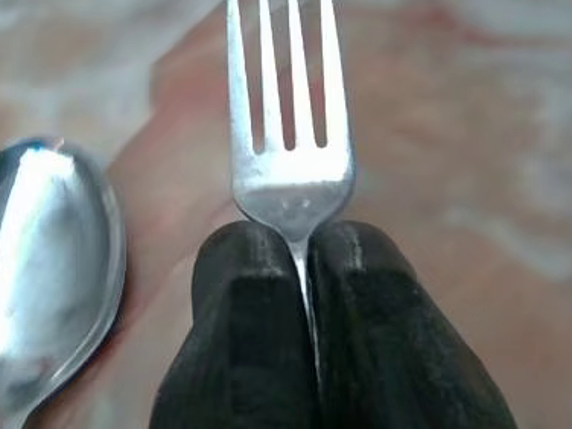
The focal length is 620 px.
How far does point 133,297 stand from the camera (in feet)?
0.443

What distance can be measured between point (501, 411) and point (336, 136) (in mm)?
79

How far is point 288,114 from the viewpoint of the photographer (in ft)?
0.454

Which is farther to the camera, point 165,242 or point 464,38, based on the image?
point 464,38

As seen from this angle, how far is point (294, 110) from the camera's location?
0.450 feet

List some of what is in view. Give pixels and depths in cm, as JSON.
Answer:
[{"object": "silver fork", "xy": [294, 177], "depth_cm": 12.8}]

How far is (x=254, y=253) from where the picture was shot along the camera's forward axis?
3.56 inches

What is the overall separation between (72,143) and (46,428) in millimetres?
80

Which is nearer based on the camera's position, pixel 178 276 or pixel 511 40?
pixel 178 276

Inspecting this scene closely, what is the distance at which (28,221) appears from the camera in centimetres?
11.9

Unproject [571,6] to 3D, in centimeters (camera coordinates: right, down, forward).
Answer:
(8.8, -6.5, 20.3)

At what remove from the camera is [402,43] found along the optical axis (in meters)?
0.191

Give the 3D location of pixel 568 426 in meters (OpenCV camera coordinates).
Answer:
(0.055, 0.042, 0.123)

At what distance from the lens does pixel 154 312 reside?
13.3 cm

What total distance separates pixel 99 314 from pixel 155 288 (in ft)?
0.054

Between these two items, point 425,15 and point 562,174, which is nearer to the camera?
point 562,174

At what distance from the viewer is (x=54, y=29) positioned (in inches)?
7.58

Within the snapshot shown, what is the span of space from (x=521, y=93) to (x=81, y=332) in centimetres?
13.6
